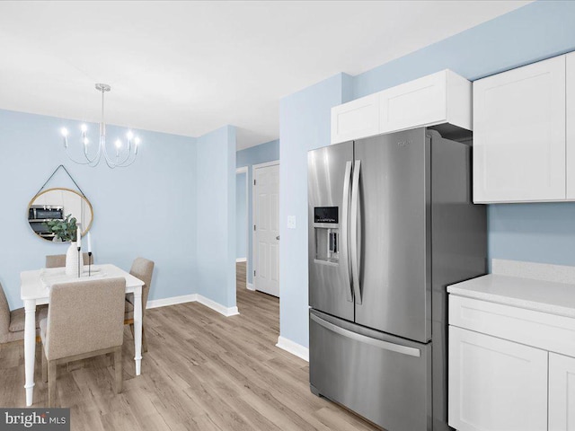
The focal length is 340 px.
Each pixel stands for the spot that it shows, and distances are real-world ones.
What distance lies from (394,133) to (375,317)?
109 centimetres

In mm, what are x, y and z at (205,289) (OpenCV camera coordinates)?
(-1225, 1104, 5039)

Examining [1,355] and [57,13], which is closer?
[57,13]

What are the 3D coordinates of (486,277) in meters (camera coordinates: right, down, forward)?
(1.27, 0.39, 2.15)

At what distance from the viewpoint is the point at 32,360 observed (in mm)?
2385

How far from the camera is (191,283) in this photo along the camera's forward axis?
206 inches

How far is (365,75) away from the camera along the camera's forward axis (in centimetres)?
288

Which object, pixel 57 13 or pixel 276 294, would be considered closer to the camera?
pixel 57 13

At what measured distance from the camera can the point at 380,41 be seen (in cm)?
239

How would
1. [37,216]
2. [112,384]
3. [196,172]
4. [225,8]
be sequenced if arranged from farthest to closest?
[196,172] > [37,216] > [112,384] > [225,8]

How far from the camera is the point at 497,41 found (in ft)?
6.94

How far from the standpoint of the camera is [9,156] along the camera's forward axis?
3857 mm

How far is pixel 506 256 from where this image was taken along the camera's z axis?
2.15 meters

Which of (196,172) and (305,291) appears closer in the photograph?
(305,291)

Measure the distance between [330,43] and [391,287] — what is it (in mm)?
1736

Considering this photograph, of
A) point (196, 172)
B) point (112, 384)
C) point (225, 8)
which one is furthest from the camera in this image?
point (196, 172)

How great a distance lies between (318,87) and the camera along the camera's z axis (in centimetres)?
308

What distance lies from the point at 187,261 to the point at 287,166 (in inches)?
104

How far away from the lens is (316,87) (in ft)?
10.2

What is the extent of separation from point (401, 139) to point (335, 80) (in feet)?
4.13

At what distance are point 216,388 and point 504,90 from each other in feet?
9.26

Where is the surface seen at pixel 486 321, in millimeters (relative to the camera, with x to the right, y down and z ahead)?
(1045, 559, 1776)

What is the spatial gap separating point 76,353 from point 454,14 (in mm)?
3335
